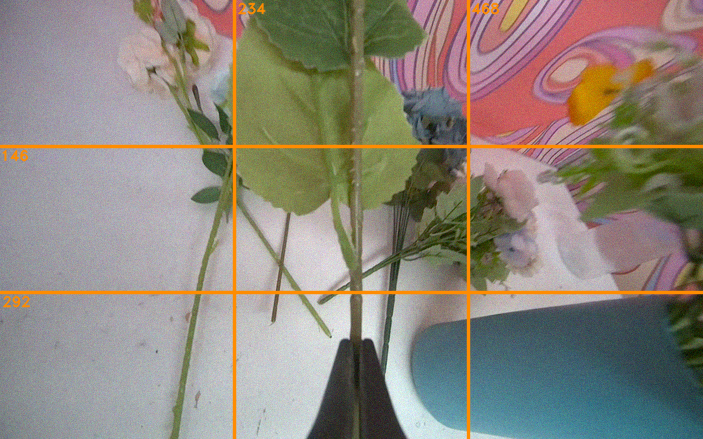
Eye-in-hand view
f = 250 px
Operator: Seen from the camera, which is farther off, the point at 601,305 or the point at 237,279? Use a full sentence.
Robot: Given the point at 601,305 and the point at 237,279, the farther one from the lens is the point at 237,279.
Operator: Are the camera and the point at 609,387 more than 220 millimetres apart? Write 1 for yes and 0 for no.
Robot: 0
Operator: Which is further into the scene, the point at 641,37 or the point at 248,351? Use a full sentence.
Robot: From the camera's viewpoint, the farther of the point at 641,37 and the point at 248,351 is the point at 641,37.
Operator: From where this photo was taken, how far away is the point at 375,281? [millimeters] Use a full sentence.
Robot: From where the picture was taken, the point at 375,281 is about 316 millimetres away.
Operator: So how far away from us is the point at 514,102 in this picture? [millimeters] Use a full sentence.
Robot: The point at 514,102 lies at roughly 569 millimetres from the camera.
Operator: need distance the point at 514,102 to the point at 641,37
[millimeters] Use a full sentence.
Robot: In the real scene, the point at 514,102 and the point at 641,37 are separated by 213 millimetres, point to point.
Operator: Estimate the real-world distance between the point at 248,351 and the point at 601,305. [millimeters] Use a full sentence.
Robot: The vector from the point at 248,351 to the point at 601,305 has a length of 280 millimetres.
